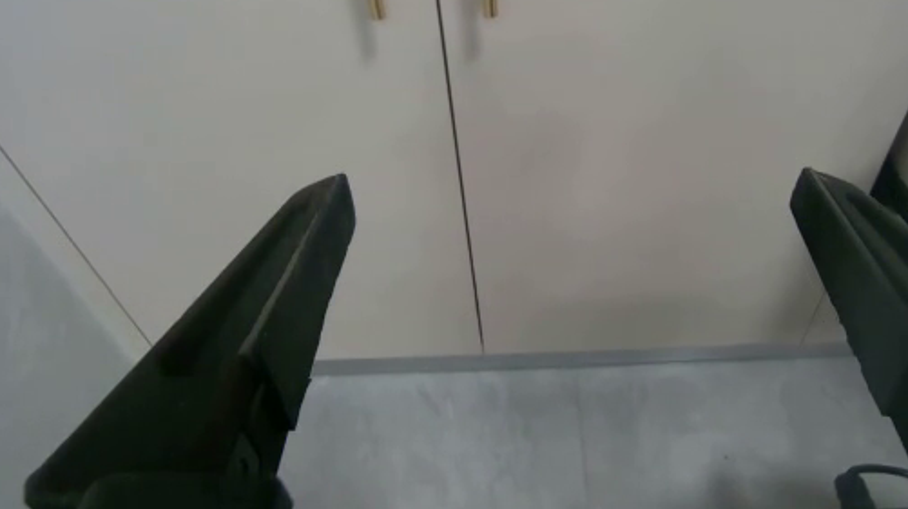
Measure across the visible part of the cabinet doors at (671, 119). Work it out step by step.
Physical size ≈ 37.1 cm
Edge pixels: (461, 119), (901, 119)
Size in the image = 901 − 461 = 440 px
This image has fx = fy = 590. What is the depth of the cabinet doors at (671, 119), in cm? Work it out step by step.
Depth = focal length × physical size ÷ size in the image = 590 × 37.1 ÷ 440 = 49.7 cm
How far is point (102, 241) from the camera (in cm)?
55.3
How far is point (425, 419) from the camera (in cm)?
74.1
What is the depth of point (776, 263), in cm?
61.0
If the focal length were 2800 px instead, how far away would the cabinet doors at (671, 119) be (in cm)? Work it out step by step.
Depth = focal length × physical size ÷ size in the image = 2800 × 37.1 ÷ 440 = 236.1 cm
